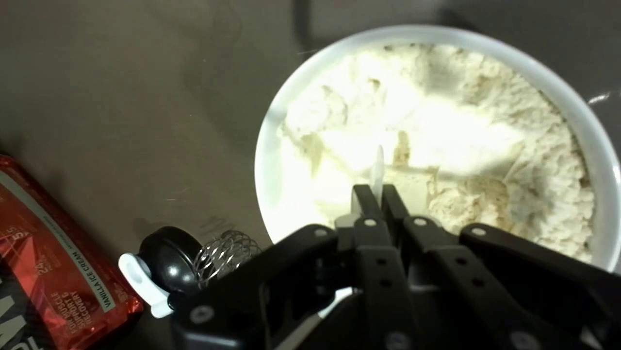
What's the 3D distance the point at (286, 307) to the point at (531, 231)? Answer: Approx. 0.102 m
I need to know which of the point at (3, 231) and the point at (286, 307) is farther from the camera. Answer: The point at (3, 231)
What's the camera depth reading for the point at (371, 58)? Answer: Approx. 0.150 m
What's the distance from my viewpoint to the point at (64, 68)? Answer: Approx. 0.359 m
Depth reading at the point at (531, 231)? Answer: Approx. 0.141 m
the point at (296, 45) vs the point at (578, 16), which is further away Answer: The point at (296, 45)
